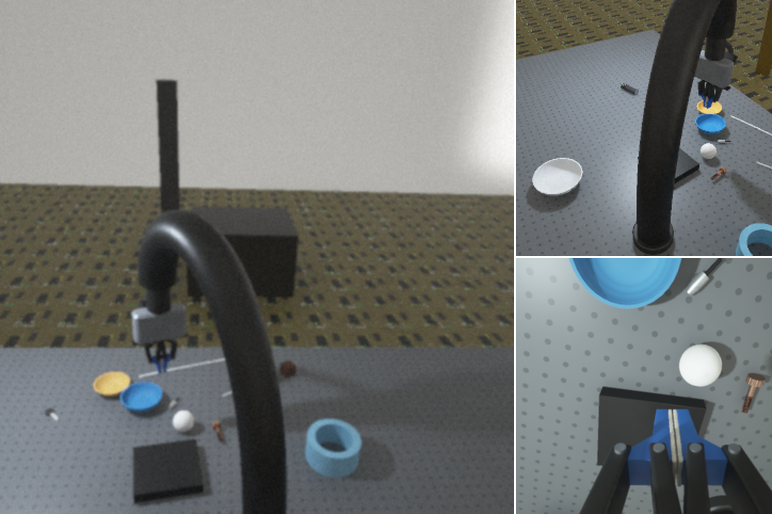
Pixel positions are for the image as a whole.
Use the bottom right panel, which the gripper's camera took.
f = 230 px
Relative to the camera, the ball at (700,365) sits at a depth of twenty-one centimetres.
The scene depth at the surface at (568,287) is twenty-two centimetres.
The z-distance from the camera to the surface at (760,364) is twenty-five centimetres.
The box at (636,416) has a depth from the camera of twenty-seven centimetres.
The scene depth at the plug at (701,279) is twenty centimetres.
